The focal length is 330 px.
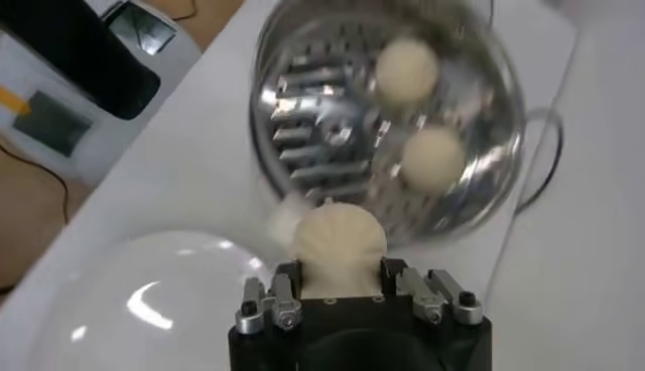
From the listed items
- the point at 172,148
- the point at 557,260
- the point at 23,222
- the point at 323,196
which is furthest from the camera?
the point at 23,222

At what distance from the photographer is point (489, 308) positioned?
53.1 centimetres

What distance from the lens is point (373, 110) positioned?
15.91 inches

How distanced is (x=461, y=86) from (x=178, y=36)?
95.0 cm

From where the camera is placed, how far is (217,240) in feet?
1.473

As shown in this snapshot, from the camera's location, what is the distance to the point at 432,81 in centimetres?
39.4

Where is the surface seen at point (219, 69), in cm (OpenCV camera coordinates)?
(-16.7, -19.2, 51.8)

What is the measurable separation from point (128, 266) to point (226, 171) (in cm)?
17.9

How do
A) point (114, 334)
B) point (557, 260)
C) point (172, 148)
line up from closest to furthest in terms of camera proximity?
point (114, 334) < point (172, 148) < point (557, 260)

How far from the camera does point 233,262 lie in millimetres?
454

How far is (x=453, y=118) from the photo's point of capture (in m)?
0.425

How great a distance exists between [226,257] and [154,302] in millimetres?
107

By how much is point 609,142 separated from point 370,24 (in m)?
0.459

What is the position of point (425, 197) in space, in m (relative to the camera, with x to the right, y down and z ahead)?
(0.120, 0.006, 0.396)

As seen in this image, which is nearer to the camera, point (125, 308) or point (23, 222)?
point (125, 308)

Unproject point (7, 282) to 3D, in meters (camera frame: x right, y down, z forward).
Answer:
(-0.950, 0.271, 0.983)

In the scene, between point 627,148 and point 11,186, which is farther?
point 11,186

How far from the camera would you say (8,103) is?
0.860 m

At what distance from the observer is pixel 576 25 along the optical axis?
763mm

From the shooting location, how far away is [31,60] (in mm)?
888

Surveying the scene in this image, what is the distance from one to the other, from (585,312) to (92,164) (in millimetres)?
1149

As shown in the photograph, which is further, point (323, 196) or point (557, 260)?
point (557, 260)

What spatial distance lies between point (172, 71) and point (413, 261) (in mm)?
907
